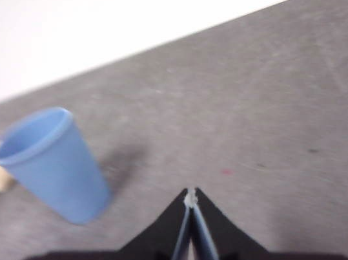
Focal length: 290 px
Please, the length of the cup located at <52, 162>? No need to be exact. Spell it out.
thirteen centimetres
